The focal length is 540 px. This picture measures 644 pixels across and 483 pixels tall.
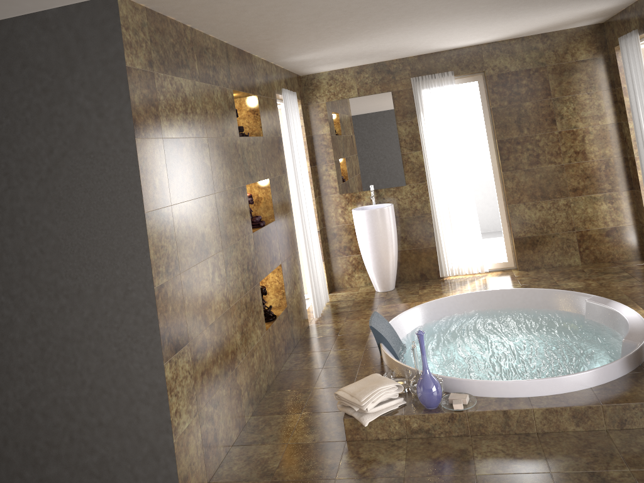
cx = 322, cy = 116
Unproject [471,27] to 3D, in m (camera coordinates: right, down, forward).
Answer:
(1.36, -0.81, 4.96)

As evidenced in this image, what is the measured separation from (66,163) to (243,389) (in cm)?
181

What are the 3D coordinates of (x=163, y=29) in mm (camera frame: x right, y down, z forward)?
(-900, -493, 3094)

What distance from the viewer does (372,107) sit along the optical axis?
6218mm

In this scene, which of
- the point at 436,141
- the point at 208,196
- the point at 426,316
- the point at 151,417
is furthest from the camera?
the point at 436,141

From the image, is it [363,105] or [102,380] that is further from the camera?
[363,105]

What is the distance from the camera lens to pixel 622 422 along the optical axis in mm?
2718

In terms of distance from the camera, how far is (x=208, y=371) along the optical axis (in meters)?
2.97

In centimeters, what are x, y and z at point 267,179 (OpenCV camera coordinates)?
(-46, 53, 459)

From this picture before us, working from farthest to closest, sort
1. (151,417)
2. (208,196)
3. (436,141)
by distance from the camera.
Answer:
1. (436,141)
2. (208,196)
3. (151,417)

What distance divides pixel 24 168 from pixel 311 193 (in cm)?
372

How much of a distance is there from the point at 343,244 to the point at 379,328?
7.79 feet

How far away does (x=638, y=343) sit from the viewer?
126 inches

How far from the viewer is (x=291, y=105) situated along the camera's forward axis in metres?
5.56

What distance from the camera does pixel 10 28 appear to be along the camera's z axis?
2.77 metres

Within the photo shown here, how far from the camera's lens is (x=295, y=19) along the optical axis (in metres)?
3.68

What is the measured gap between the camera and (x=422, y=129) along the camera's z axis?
607cm

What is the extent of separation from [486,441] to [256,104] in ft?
9.55

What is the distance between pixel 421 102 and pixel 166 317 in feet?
13.4

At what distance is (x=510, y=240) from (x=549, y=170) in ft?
2.92

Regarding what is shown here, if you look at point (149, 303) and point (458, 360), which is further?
point (458, 360)

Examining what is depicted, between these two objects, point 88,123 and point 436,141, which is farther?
point 436,141

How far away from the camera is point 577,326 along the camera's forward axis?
12.8ft
